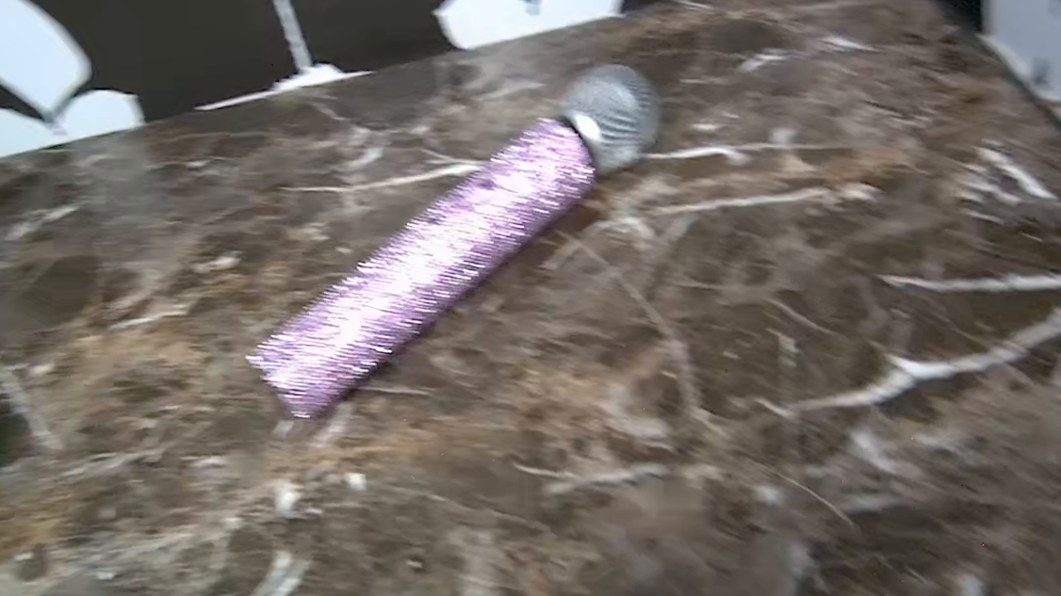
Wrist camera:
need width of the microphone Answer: 1.6 inches
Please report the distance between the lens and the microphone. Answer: 12.3 inches
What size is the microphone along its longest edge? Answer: 9.2 inches
